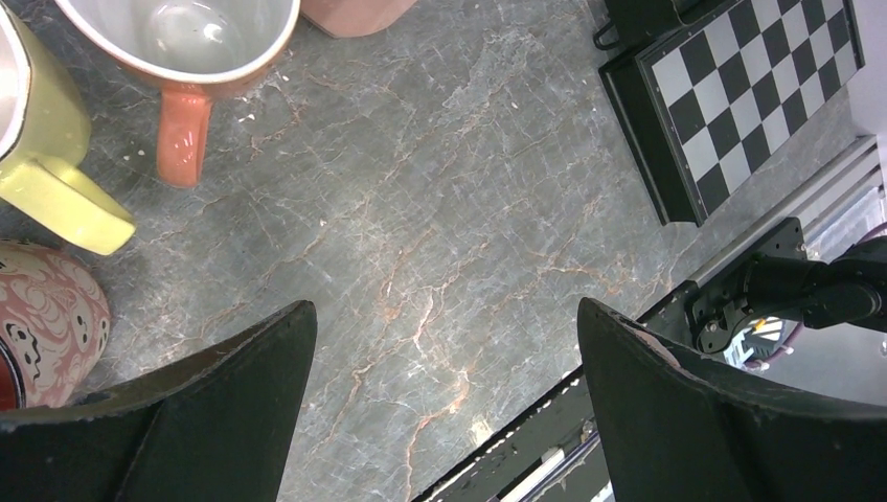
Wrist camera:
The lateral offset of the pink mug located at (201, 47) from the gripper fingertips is 0.134 metres to the left.
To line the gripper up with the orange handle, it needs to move 0.104 metres to the left.
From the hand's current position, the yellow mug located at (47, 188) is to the left.
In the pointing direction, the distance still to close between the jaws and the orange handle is 0.080 metres.
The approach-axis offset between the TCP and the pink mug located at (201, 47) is 0.164 metres.
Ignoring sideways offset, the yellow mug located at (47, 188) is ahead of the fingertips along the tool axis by 0.033 metres.
